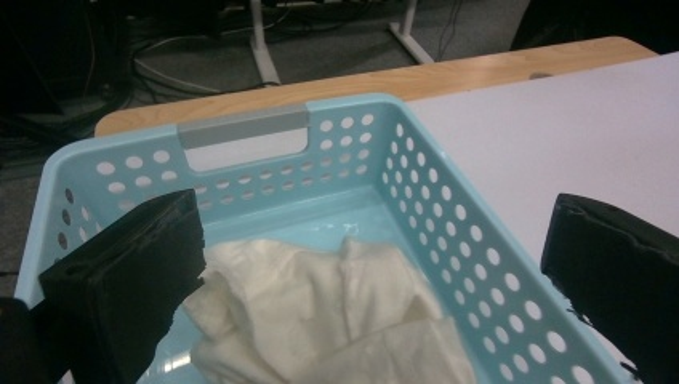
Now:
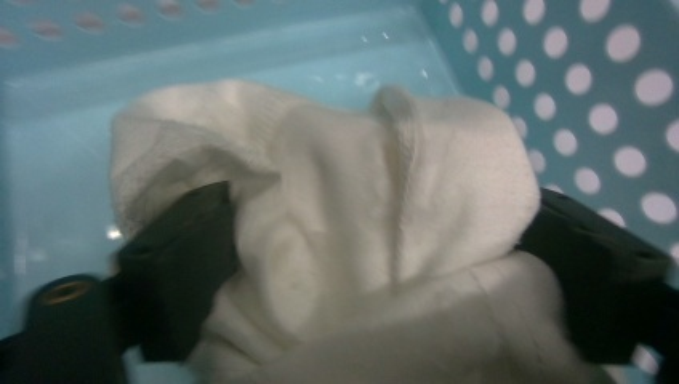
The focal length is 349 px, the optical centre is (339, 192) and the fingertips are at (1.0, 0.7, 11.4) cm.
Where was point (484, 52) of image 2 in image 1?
[410, 213]
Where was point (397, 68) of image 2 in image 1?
[364, 222]
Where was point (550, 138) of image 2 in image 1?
[448, 260]
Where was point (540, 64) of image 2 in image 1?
[435, 221]
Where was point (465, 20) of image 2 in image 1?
[398, 195]
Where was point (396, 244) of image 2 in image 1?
[346, 320]
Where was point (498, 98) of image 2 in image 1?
[422, 239]
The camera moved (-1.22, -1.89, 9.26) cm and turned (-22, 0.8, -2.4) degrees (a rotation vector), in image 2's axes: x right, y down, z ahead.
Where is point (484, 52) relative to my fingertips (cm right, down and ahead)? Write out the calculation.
In image 1: (410, 213)
Lens distortion: small
Without the rotation = (410, 213) rotated by (22, -0.8, 2.4) degrees = (410, 78)
Disparity in x = 410 − 484 = -74 px
Pixels from centre = 410 − 339 = 71 px
Depth = (focal length × move right − pixels from centre × move ahead) / disparity = (349 × (-1.22) − 71 × 9.26) / (-74) = (-425.78 − 657.46) / (-74) = -1083.24 / (-74) = 14.6 cm
Right of the camera = (x − centre x) × depth / focal length = (484 − 339) × 14.6 / 349 = 6.1 cm
Down from the camera = (y − centre y) × depth / focal length = (52 − 192) × 14.6 / 349 = -5.9 cm
Offset = (right, down, depth) − fingertips = (6.1, -5.9, 14.6) − (1.0, 0.7, 11.4) = (5.1, -6.6, 3.2) cm
Would the fingertips close on that exact spot? no
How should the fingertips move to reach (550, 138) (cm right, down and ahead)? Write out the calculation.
In image 1: (448, 260)
Lens distortion: small
Without the rotation = (448, 260) rotated by (22, -0.8, 2.4) degrees = (442, 129)
Disparity in x = 442 − 550 = -108 px
Pixels from centre = 442 − 339 = 103 px
Depth = (focal length × move right − pixels from centre × move ahead) / disparity = (349 × (-1.22) − 103 × 9.26) / (-108) = (-425.78 − 953.78) / (-108) = -1379.56 / (-108) = 12.8 cm
Right of the camera = (x − centre x) × depth / focal length = (550 − 339) × 12.8 / 349 = 7.7 cm
Down from the camera = (y − centre y) × depth / focal length = (138 − 192) × 12.8 / 349 = -2.0 cm
Offset = (right, down, depth) − fingertips = (7.7, -2.0, 12.8) − (1.0, 0.7, 11.4) = (6.7, -2.7, 1.4) cm
Would the fingertips close on that exact spot? no
